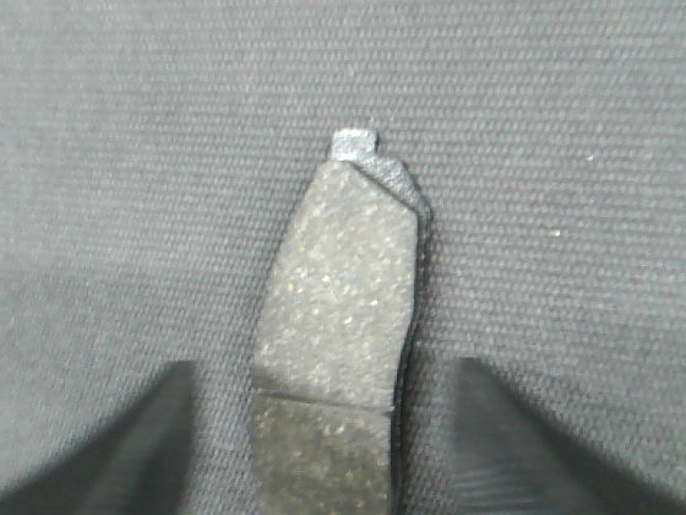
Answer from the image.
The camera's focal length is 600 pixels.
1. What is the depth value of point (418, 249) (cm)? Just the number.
12.2
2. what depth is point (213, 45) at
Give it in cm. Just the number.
15.1
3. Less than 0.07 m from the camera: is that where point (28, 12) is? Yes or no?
No.
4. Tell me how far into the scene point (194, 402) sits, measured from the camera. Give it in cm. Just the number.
10.7
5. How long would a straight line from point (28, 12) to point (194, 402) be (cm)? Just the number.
12.4
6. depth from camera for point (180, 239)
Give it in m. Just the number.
0.158
